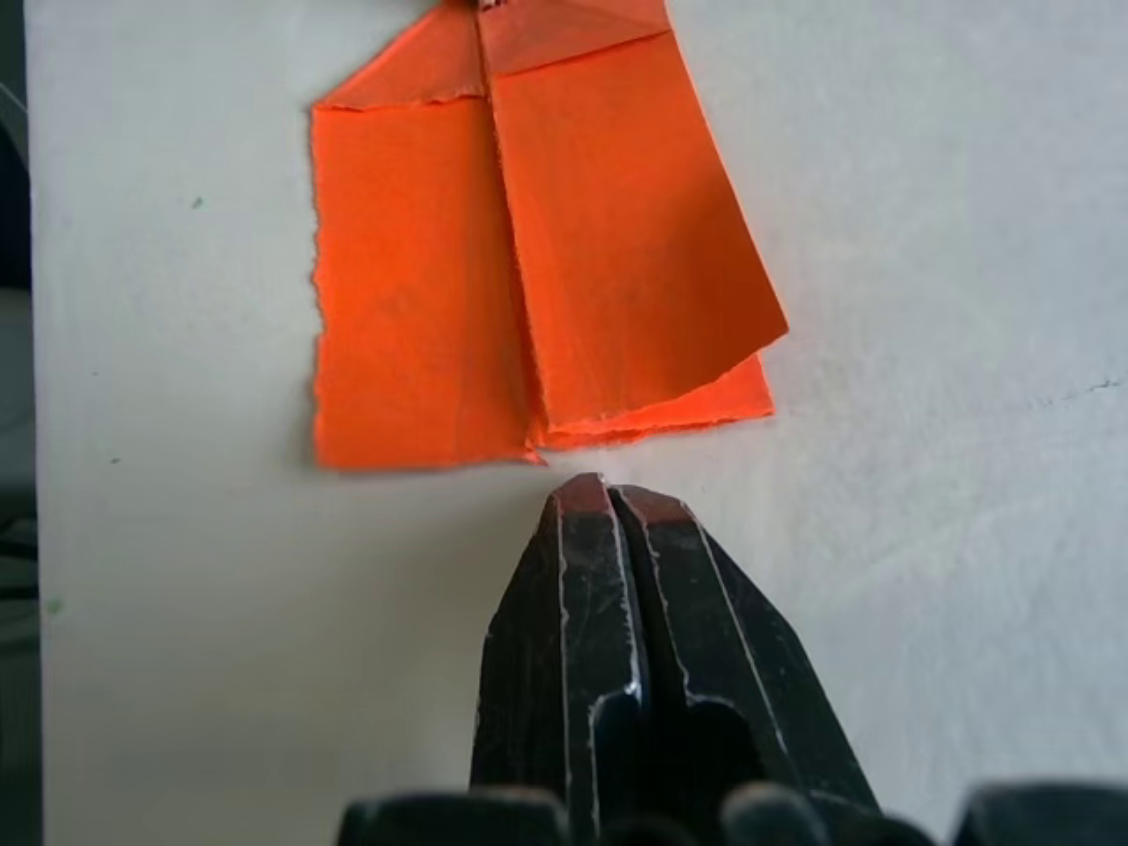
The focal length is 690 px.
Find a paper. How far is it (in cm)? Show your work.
Location: (541, 281)
Edge pixels: (319, 235), (745, 230)
Size in the image = √((745 - 319)² + (235 - 230)²) = 426 px
Physical size ≈ 7.7 cm
Depth = focal length · physical size / size in the image = 690 · 7.7 / 426 = 12.5 cm
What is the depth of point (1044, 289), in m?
0.11
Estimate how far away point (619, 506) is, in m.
0.08
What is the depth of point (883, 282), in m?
0.12
